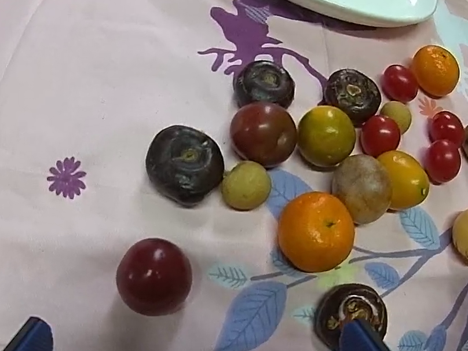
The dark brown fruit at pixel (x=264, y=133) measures 4 centimetres across.
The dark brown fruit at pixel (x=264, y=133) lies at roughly 20 centimetres from the camera.
